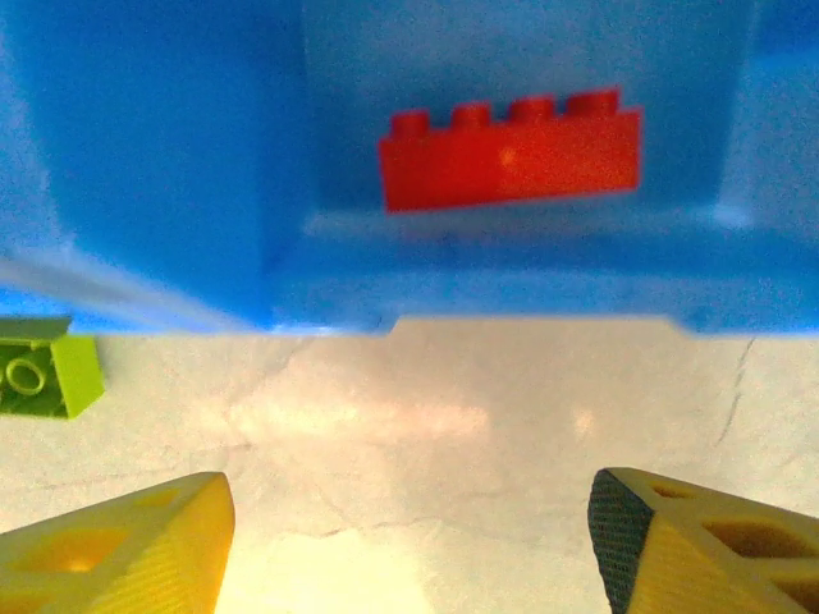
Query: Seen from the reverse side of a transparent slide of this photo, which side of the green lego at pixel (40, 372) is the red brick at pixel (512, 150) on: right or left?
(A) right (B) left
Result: B
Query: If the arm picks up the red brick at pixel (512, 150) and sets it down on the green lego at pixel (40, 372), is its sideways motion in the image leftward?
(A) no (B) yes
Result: B
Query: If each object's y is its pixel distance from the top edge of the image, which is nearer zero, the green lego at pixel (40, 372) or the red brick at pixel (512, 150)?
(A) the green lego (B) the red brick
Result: B
